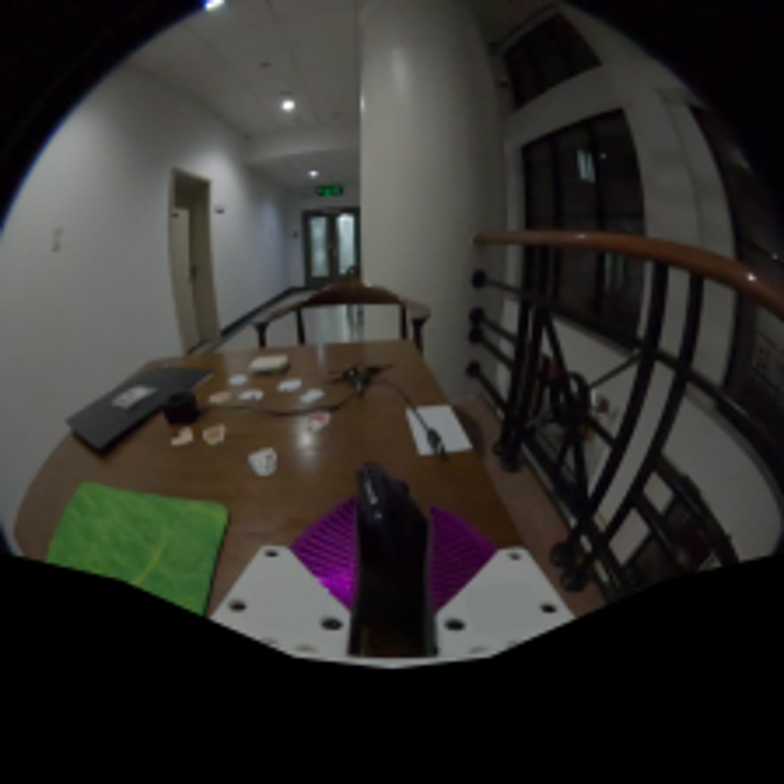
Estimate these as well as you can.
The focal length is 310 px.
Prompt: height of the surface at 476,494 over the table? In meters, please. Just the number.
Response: 0.00

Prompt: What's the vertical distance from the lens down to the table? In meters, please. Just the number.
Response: 0.20

